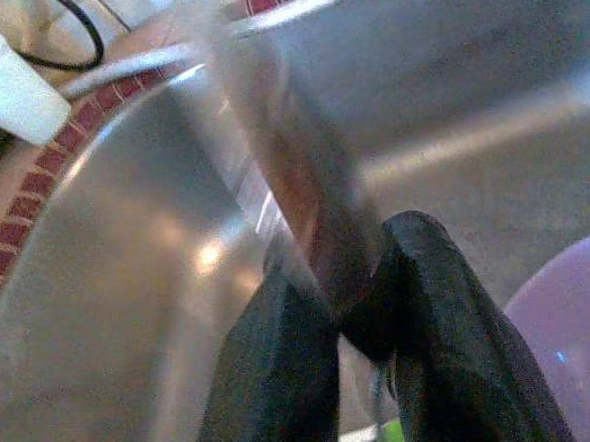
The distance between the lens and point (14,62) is 0.28 metres.
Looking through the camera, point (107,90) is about 0.30 metres away.
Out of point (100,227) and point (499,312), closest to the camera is point (499,312).
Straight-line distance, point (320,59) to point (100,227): 0.19 metres.
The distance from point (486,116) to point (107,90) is 0.24 metres.
